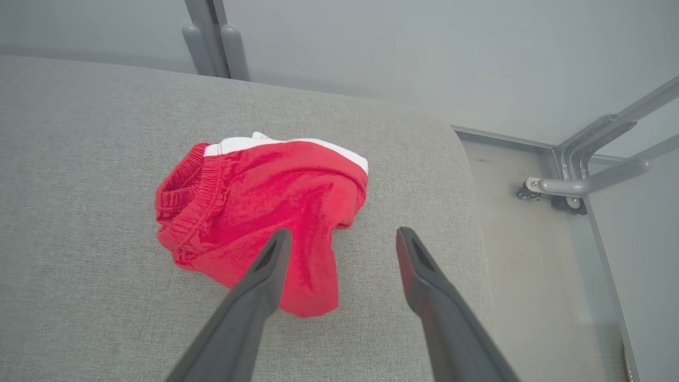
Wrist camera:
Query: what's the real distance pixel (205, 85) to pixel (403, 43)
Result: 17.0 inches.
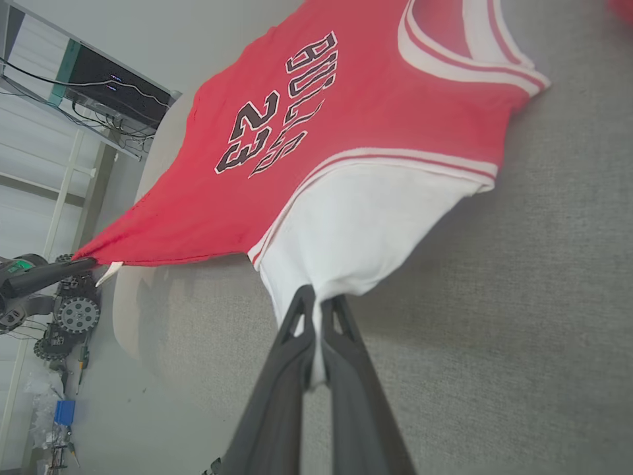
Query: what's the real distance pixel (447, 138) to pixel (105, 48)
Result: 43.8 inches.
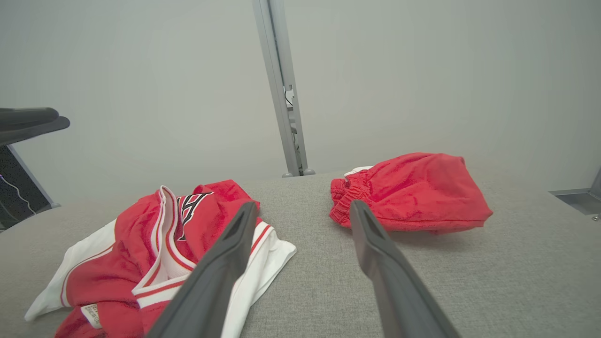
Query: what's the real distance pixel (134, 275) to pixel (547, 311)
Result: 13.6 inches.
